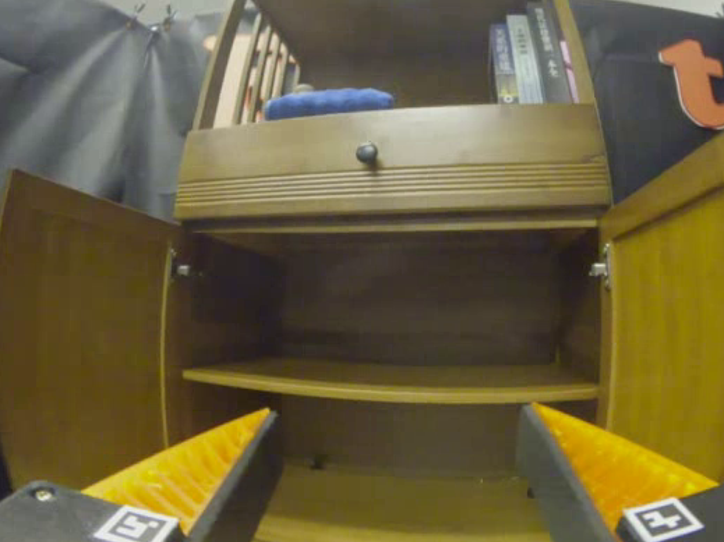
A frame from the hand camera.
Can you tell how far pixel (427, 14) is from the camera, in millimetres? 783 millimetres.
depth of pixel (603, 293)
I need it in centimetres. 43.7 centimetres.
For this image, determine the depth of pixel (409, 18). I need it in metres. 0.804 metres.
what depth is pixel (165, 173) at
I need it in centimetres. 102.4 centimetres.
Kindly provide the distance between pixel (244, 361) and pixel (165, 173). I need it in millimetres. 629 millimetres.
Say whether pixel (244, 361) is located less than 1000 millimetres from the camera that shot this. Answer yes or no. Yes.
